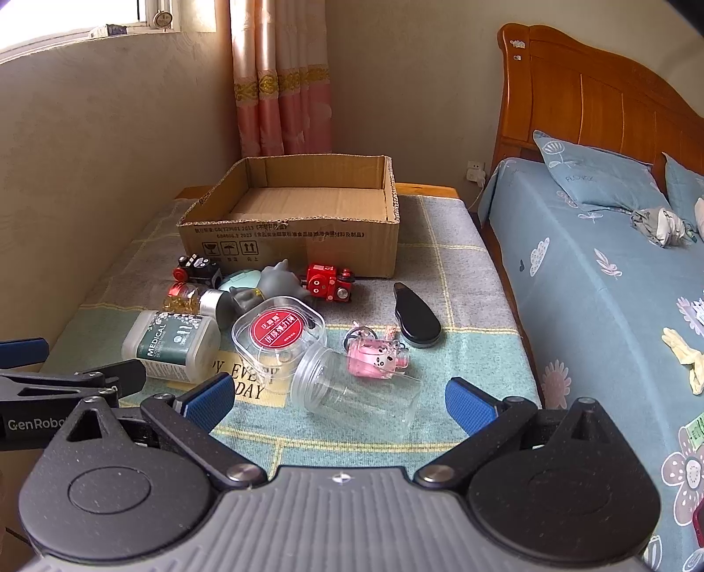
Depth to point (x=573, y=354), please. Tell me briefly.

Somewhere near 60.4cm.

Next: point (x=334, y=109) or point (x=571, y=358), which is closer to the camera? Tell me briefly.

Point (x=571, y=358), by the look of it.

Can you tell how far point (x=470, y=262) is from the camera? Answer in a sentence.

Its depth is about 41.3cm.

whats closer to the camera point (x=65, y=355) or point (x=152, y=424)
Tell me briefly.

Point (x=152, y=424).

